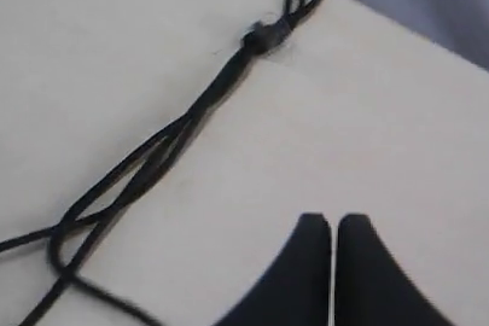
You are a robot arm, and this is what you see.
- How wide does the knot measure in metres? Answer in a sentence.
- In reality, the knot is 0.028 meters wide.
